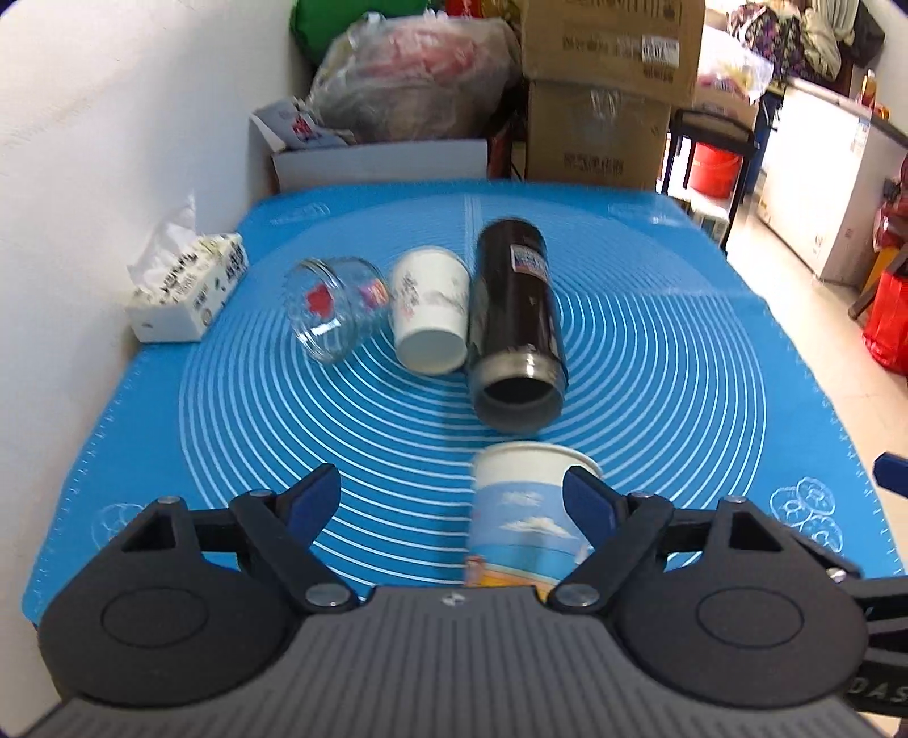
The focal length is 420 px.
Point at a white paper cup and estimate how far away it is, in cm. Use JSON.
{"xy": [430, 282], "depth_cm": 30.3}
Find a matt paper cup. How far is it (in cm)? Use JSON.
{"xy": [543, 554], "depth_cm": 16.0}
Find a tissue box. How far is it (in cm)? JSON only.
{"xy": [197, 288], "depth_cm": 33.8}
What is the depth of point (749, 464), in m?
0.246
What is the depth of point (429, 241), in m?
0.469
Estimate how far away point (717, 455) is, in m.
0.254
